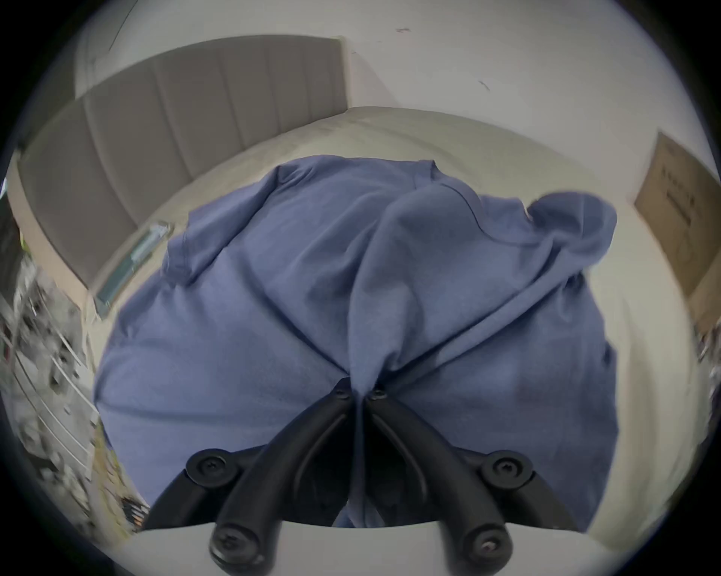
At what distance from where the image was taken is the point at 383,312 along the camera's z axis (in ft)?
0.346

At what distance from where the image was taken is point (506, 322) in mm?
106

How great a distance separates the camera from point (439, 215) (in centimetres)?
13.3

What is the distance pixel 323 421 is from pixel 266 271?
11.1cm

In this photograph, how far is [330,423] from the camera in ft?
0.216

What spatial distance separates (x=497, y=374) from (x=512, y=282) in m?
0.063

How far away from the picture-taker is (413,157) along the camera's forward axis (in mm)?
266

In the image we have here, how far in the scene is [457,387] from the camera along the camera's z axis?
9.7cm

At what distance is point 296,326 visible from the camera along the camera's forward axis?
0.392ft

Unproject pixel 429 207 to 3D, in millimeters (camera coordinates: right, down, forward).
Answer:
(46, -55, 131)

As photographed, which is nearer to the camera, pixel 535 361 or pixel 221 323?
pixel 535 361

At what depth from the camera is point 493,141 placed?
0.372 meters

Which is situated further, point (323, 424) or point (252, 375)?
point (252, 375)

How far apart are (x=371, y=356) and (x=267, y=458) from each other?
0.062 metres

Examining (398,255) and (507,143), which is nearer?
(398,255)

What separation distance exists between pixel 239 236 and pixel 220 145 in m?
0.390

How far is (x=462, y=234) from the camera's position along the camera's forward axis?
13.9cm

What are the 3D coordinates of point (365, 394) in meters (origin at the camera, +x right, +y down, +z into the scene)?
(0.002, 0.045, 0.084)

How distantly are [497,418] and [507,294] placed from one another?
2.98 inches

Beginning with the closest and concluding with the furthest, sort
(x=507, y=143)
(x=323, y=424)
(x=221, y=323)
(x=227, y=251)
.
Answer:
(x=323, y=424), (x=221, y=323), (x=227, y=251), (x=507, y=143)

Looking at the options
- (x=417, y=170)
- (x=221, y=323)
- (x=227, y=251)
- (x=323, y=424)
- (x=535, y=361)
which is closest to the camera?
(x=323, y=424)

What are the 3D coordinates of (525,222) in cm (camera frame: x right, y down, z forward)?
(15.6, -6.3, 15.8)
